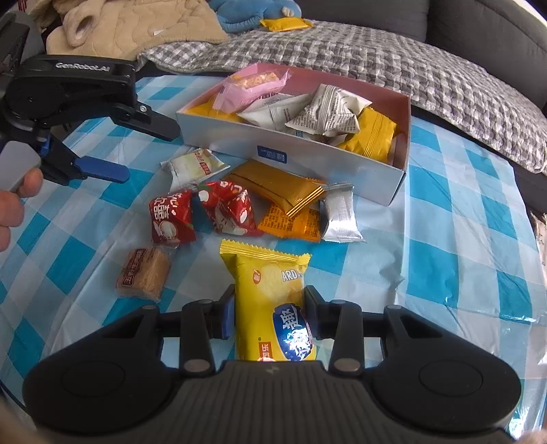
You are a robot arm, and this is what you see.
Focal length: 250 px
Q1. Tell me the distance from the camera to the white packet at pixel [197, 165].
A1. The depth is 25 centimetres.

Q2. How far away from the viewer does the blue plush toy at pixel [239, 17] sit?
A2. It's about 55 centimetres away.

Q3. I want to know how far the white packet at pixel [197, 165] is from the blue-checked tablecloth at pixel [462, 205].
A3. Around 30 centimetres, point to point.

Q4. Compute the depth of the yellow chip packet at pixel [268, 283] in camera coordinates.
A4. It's 13 centimetres away.

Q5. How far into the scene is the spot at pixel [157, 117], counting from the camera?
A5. It's 15 centimetres away.

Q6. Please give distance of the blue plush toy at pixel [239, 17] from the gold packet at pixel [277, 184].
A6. My estimate is 69 centimetres.

